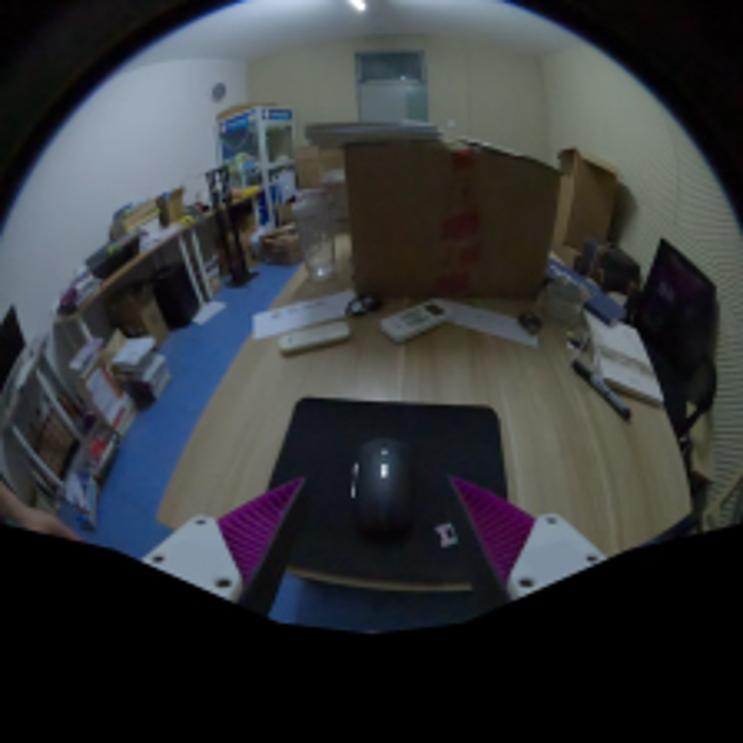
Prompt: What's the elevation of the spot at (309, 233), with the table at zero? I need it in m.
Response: 0.118

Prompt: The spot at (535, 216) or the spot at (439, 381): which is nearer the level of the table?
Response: spot at (439, 381)

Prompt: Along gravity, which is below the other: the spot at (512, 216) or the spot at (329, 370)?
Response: spot at (329, 370)

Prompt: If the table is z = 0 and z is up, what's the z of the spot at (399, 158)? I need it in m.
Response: 0.278

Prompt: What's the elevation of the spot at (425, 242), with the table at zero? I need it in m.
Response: 0.121

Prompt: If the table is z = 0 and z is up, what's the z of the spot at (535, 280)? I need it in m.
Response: 0.053

